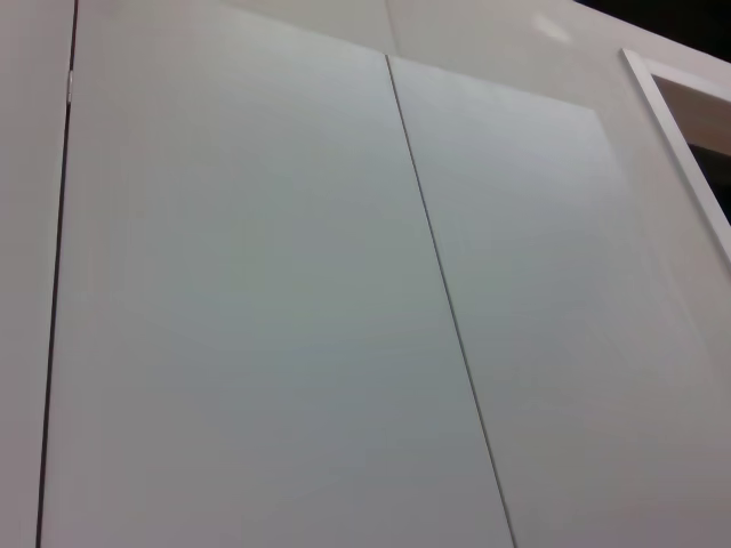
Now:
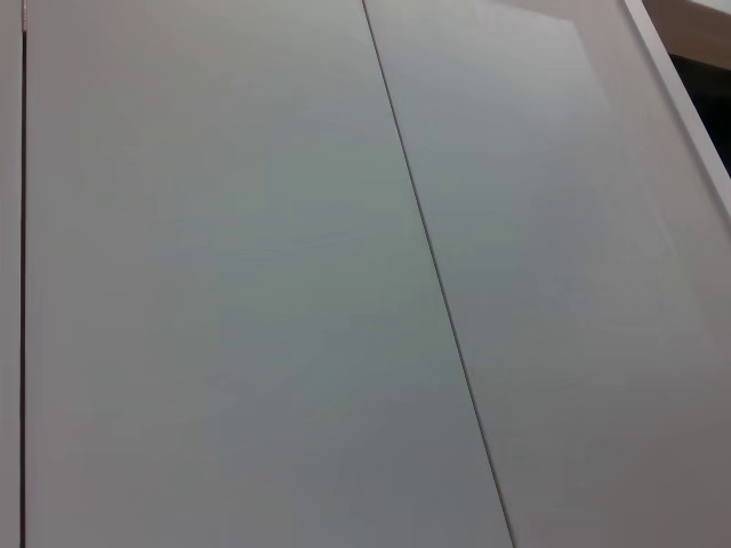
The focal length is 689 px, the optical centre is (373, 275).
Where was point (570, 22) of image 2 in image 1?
[593, 111]
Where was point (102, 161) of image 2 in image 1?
[136, 232]
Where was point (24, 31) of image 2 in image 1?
[68, 103]
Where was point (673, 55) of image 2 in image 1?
[690, 144]
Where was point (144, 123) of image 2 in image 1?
[180, 196]
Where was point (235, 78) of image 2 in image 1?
[270, 155]
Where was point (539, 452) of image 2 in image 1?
out of view
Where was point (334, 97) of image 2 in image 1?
[364, 176]
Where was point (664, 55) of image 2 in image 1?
[684, 145]
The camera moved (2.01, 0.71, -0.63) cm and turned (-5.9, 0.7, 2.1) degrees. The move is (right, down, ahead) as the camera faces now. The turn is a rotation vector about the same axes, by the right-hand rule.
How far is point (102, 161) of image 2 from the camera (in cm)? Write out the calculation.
In image 1: (136, 232)
Lens distortion: small
With the camera's turn undone = (136, 232) rotated by (5.9, -0.7, -2.1) degrees = (121, 169)
Disparity in x = 121 − 102 = 19 px
Pixels from centre = 121 − 373 = -252 px
Depth = (focal length × move right − pixels from centre × move ahead) / disparity = (689 × 2.01 − (-252) × (-0.63)) / 19 = (1384.89 − 158.76) / 19 = 1226.13 / 19 = 64.5 cm
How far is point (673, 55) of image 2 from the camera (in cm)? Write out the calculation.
In image 1: (690, 144)
Lens distortion: small
With the camera's turn undone = (690, 144) rotated by (5.9, -0.7, -2.1) degrees = (682, 58)
Disparity in x = 682 − 673 = 9 px, too small to triangulate
Depth by eye ≈ 175.0 cm
